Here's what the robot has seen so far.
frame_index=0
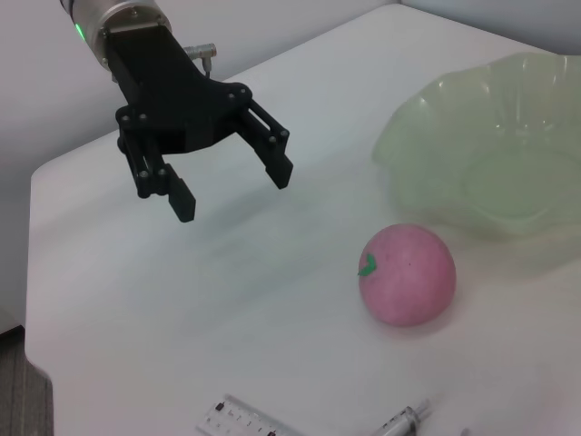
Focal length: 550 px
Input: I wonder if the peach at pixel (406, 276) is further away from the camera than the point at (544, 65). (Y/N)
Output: N
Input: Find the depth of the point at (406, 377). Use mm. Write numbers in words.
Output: Three hundred forty-one millimetres
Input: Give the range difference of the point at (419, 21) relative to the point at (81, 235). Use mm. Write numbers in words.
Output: One hundred eighty millimetres
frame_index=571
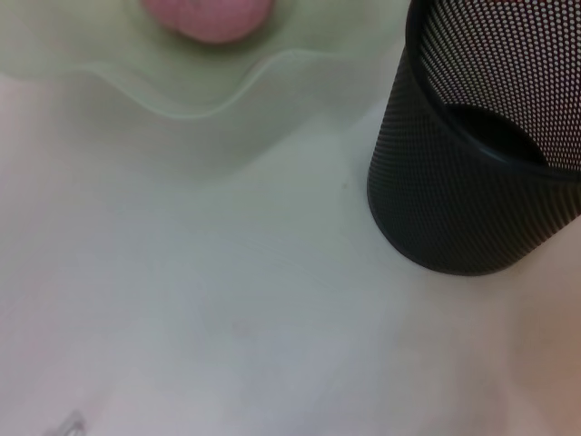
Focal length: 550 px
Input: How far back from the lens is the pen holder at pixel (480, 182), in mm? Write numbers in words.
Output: One hundred fifty-three millimetres
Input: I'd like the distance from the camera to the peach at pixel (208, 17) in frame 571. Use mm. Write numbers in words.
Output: Two hundred thirty-nine millimetres
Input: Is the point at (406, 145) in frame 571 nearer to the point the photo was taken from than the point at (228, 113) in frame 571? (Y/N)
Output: Y
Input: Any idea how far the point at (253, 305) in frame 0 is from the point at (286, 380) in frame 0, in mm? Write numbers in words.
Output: Eighty-one millimetres
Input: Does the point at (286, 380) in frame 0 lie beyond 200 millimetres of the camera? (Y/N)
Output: Y
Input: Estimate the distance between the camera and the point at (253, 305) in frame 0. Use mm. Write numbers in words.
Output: Four hundred thirty-one millimetres
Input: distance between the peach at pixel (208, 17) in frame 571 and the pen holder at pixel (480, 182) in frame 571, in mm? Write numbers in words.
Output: One hundred forty-six millimetres
